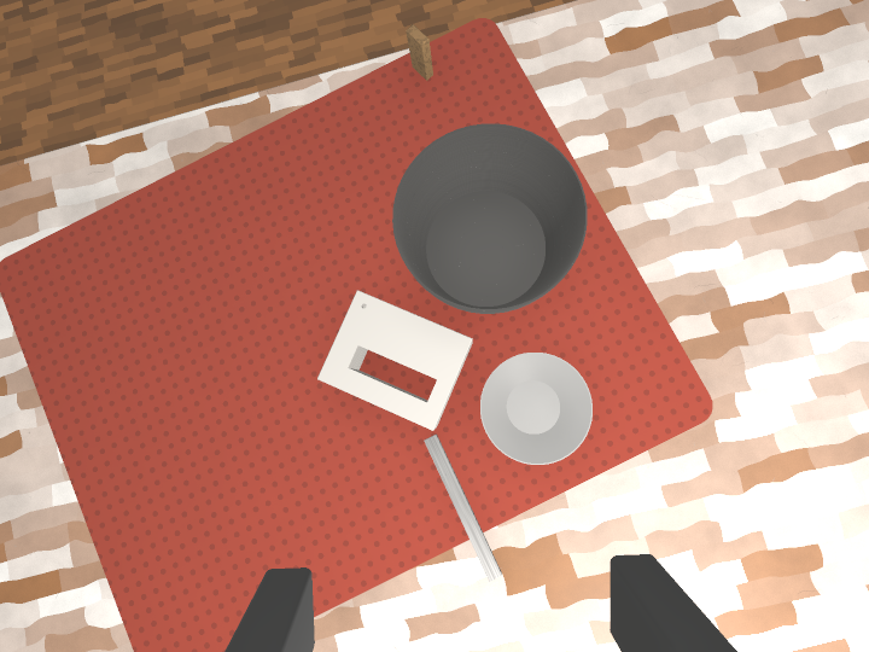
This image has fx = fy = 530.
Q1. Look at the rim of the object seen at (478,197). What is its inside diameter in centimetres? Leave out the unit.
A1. 13.8

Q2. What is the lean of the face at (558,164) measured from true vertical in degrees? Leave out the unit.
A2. 4

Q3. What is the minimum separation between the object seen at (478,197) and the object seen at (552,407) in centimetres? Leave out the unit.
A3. 3.8

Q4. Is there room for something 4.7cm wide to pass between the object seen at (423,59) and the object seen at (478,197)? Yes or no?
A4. yes

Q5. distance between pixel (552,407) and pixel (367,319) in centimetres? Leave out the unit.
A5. 17.2

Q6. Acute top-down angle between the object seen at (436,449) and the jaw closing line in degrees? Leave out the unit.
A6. 66

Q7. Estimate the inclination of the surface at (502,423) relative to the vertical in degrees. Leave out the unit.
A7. 50

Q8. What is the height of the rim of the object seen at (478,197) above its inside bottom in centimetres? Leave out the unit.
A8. 8.8

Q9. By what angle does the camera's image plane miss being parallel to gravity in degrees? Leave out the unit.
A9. 82

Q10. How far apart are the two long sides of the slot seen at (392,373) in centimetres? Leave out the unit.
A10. 2.0

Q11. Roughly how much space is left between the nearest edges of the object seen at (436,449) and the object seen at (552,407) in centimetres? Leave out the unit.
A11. 4.1

